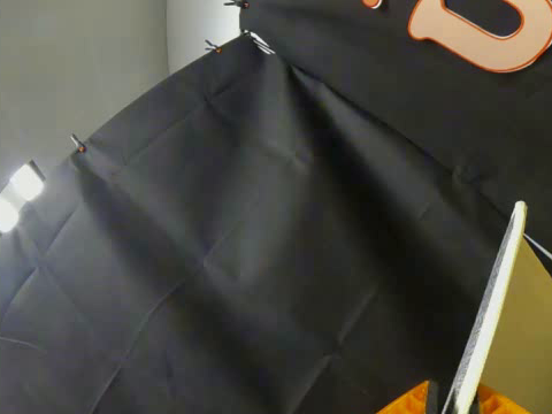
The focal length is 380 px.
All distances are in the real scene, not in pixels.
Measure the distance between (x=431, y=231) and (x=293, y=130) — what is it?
48.5 centimetres

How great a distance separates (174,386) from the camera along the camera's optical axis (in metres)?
0.758

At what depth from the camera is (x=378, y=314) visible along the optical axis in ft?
2.508

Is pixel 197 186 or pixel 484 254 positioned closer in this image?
pixel 484 254

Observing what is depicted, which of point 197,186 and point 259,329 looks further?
point 197,186

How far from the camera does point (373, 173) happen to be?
36.74 inches

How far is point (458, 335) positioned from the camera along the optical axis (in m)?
0.713

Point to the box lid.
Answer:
[492, 304]

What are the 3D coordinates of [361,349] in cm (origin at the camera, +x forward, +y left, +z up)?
(73.6, -16.0, -34.4)

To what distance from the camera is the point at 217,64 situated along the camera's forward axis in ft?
4.027

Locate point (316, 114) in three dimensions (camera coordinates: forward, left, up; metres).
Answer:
(1.067, -0.103, 0.303)

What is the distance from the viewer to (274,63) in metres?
1.189

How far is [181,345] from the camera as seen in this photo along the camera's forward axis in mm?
801

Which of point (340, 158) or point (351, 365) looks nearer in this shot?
point (351, 365)

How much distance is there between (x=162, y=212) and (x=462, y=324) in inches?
31.64

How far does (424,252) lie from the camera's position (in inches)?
32.51

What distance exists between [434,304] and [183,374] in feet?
2.002

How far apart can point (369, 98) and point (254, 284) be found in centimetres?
66.0
